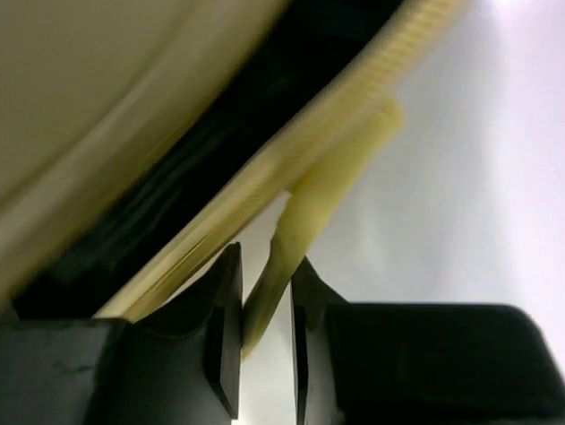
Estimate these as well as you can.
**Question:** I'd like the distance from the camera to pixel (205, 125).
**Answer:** 7.3 in

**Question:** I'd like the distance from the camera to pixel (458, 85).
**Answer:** 6.5 in

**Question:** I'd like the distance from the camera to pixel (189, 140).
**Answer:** 7.4 in

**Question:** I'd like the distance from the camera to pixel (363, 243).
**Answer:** 7.6 in

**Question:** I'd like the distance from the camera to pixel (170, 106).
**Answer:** 7.2 in

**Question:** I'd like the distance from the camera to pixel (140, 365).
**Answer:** 1.9 in

